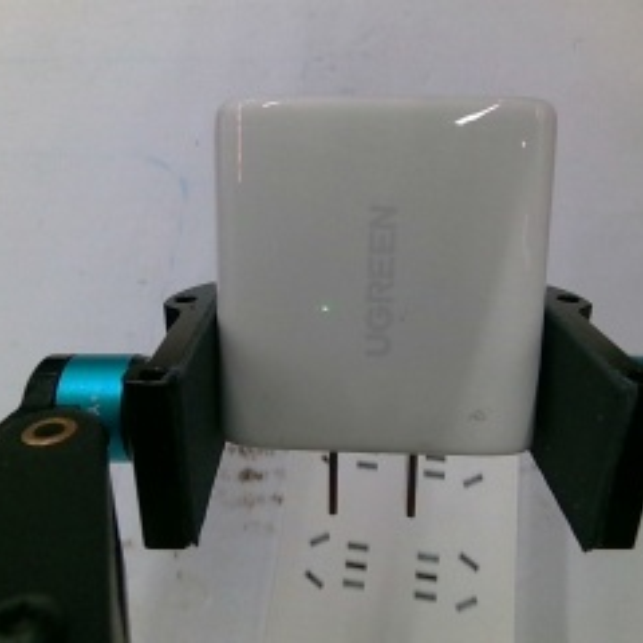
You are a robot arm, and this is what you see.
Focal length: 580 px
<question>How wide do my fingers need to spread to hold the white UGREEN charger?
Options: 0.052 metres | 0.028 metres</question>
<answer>0.052 metres</answer>
